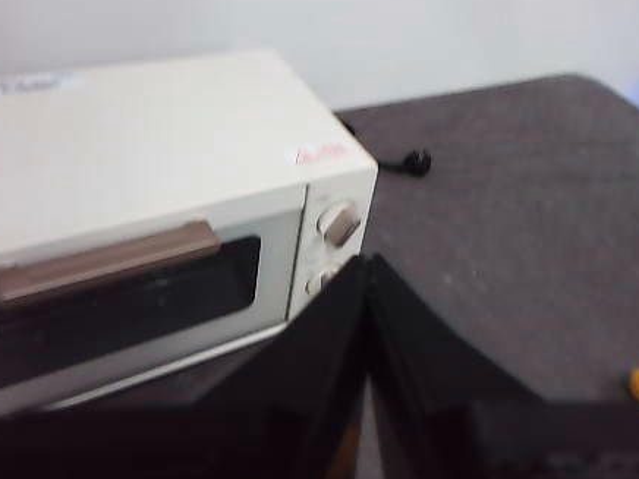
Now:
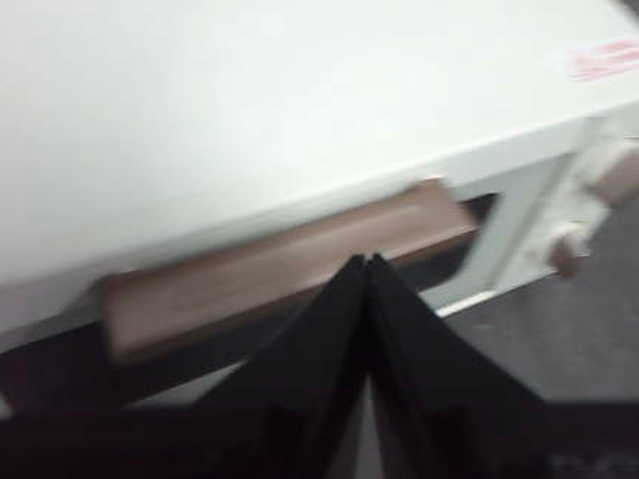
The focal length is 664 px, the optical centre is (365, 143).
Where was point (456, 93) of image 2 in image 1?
[220, 173]
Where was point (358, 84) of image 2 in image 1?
[160, 170]
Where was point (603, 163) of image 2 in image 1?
[329, 217]
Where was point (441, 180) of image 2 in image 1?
[207, 222]
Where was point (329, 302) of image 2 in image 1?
on the gripper
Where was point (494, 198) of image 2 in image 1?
[257, 240]
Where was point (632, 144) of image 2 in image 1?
[345, 204]
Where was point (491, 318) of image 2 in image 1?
hidden
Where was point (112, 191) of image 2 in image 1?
[6, 224]
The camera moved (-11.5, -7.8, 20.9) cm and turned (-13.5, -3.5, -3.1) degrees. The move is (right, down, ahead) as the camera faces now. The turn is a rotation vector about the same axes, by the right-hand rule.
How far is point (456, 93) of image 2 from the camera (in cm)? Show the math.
In image 1: (220, 173)
Lens distortion: small
Without the rotation = (220, 173) rotated by (13.5, 3.5, 3.1) degrees = (263, 9)
Parallax in x = 263 − 456 = -193 px
Pixels from centre = 263 − 365 = -102 px
Depth = (focal length × move right − pixels from centre × move ahead) / parallax = (664 × (-11.5) − (-102) × 20.9) / (-193) = (-7636 − (-2131.8)) / (-193) = -5504.2 / (-193) = 28.5 cm
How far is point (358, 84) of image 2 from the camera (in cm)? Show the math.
In image 1: (160, 170)
Lens distortion: small
Without the rotation = (160, 170) rotated by (13.5, 3.5, 3.1) degrees = (203, 3)
Parallax in x = 203 − 358 = -155 px
Pixels from centre = 203 − 365 = -162 px
Depth = (focal length × move right − pixels from centre × move ahead) / parallax = (664 × (-11.5) − (-162) × 20.9) / (-155) = (-7636 − (-3385.8)) / (-155) = -4250.2 / (-155) = 27.4 cm
